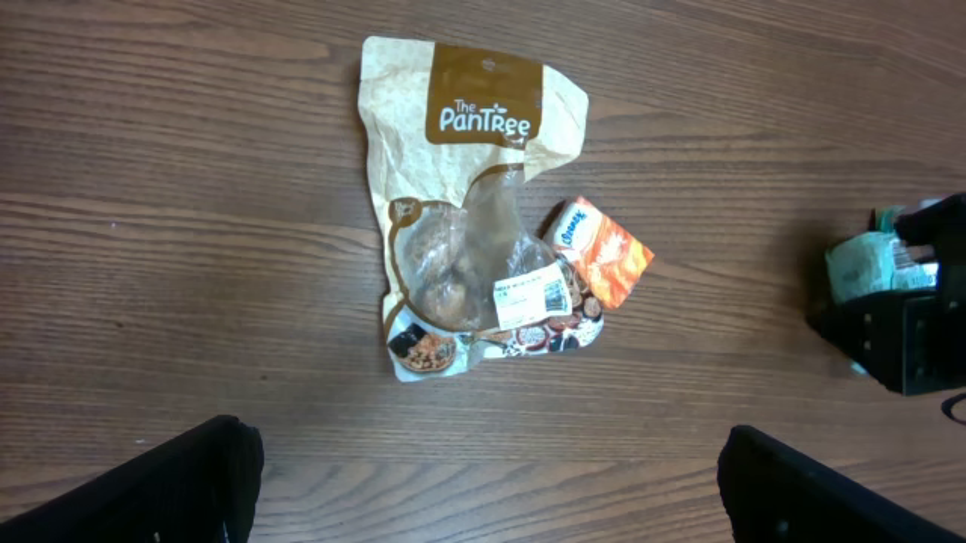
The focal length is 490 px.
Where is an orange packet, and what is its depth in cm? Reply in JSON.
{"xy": [589, 239], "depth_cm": 34.5}
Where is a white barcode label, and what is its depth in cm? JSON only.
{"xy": [532, 296], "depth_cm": 30.8}
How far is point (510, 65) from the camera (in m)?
0.30
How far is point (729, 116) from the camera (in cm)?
41.3
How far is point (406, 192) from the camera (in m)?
0.31
